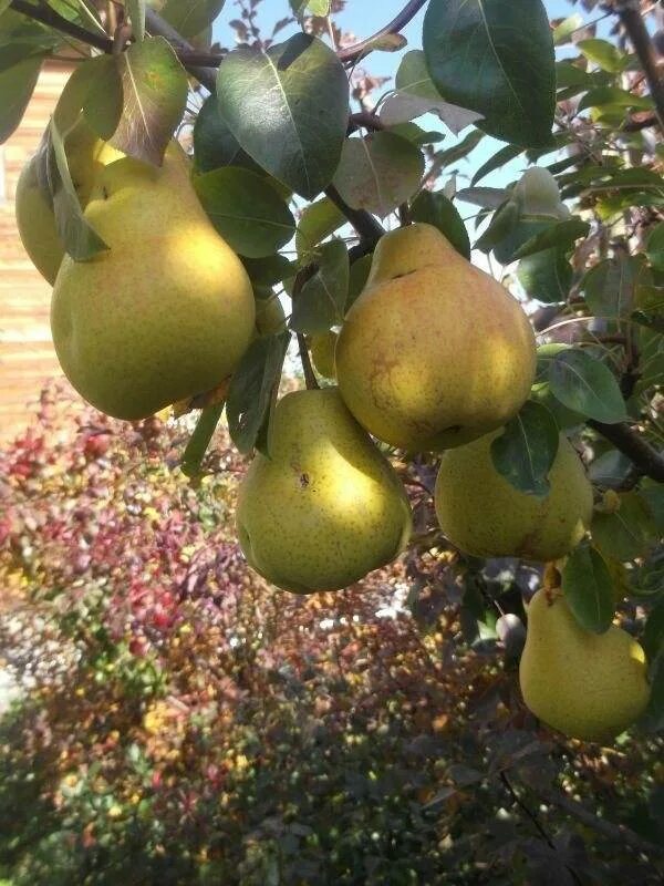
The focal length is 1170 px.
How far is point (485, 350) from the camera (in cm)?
45.3
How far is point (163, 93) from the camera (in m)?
0.42
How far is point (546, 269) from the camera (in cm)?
69.2
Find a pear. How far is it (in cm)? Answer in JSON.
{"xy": [151, 296], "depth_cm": 42.3}
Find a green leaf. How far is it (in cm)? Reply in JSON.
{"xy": [288, 109], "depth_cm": 42.2}
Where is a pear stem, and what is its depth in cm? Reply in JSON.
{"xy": [307, 364], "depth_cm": 52.4}
